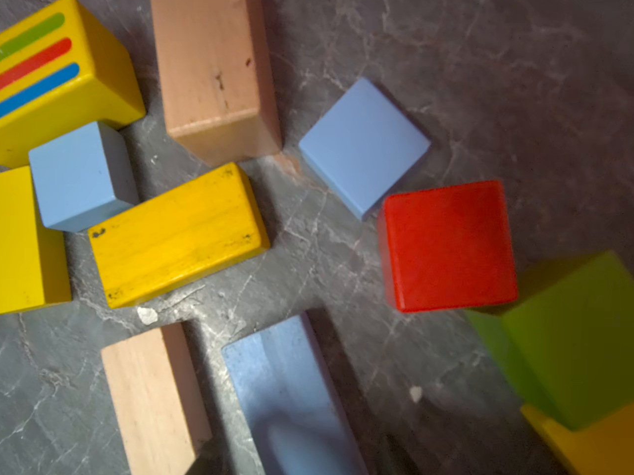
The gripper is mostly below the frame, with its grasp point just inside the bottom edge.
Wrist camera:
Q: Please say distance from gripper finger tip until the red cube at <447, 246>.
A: The red cube at <447, 246> is 0.068 metres away.
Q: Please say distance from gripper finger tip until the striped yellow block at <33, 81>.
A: The striped yellow block at <33, 81> is 0.138 metres away.
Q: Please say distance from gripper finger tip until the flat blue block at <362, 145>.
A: The flat blue block at <362, 145> is 0.089 metres away.
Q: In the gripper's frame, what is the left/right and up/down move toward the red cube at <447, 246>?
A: To center the red cube at <447, 246> on the tool axis, the gripper moves 0.038 metres right and 0.055 metres up.
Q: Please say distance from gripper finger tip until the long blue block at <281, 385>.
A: The long blue block at <281, 385> is 0.020 metres away.
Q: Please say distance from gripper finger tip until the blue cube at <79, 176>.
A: The blue cube at <79, 176> is 0.116 metres away.
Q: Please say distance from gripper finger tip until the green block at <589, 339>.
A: The green block at <589, 339> is 0.079 metres away.
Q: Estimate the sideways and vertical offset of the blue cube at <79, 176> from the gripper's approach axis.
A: The in-plane displacement from the gripper axis to the blue cube at <79, 176> amounts to 0.079 metres left and 0.062 metres up.
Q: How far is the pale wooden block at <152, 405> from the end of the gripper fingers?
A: Something like 0.053 metres.
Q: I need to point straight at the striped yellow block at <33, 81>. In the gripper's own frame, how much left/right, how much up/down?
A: To line the gripper up with the striped yellow block at <33, 81> in its own frame, it should move 0.087 metres left and 0.091 metres up.
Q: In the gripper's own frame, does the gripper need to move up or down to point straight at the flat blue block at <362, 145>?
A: In the gripper's own frame, the vertical direction toward the flat blue block at <362, 145> is up.
